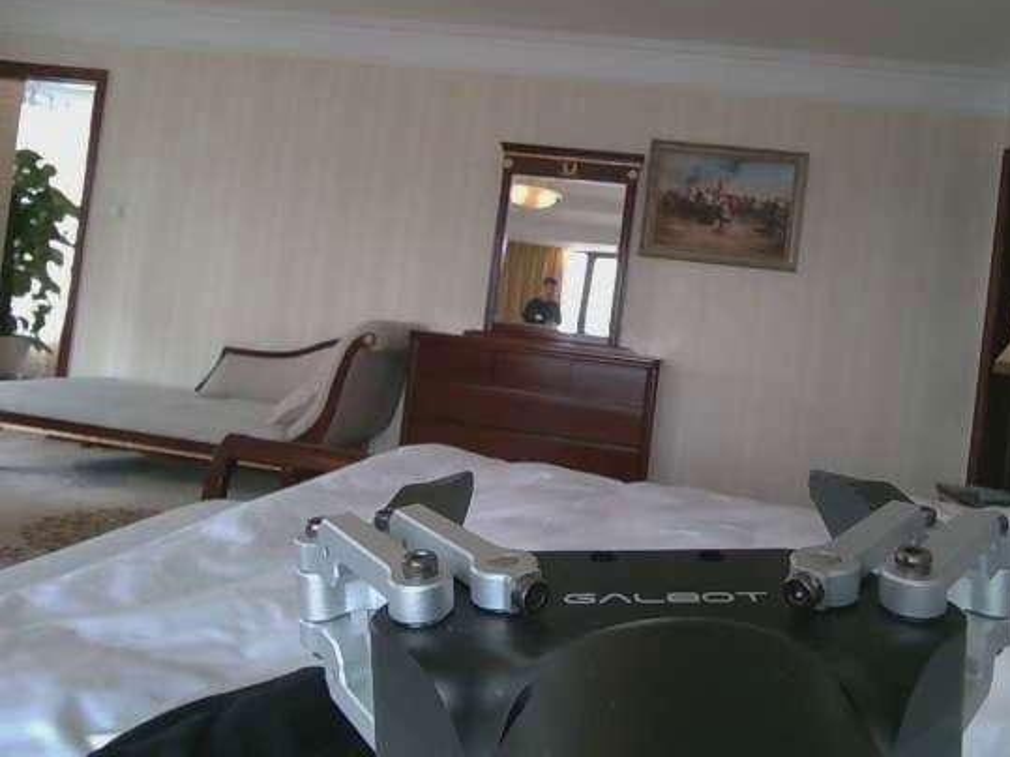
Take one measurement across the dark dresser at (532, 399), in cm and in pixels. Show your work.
Actual size ≈ 111.5 cm
Edge pixels: (409, 379), (653, 419)
Size in pixels = √((653 − 409)² + (419 − 379)²) = 247 px
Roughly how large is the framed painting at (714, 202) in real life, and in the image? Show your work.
Actual size ≈ 76.9 cm
Edge pixels: (647, 195), (801, 212)
Size in pixels = √((801 − 647)² + (212 − 195)²) = 155 px
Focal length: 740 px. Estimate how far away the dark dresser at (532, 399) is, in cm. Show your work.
Distance = focal length × actual size / size in pixels = 740 × 111.5 / 247 = 334.0 cm
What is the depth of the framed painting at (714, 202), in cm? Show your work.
Distance = focal length × actual size / size in pixels = 740 × 76.9 / 155 = 367.1 cm
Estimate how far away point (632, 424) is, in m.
3.25
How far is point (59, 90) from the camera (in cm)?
417.9
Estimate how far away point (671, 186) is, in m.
3.71
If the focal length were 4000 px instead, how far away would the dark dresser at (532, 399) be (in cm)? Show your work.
Distance = focal length × actual size / size in pixels = 4000 × 111.5 / 247 = 1805.7 cm
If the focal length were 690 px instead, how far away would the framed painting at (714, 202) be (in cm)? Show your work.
Distance = focal length × actual size / size in pixels = 690 × 76.9 / 155 = 342.3 cm
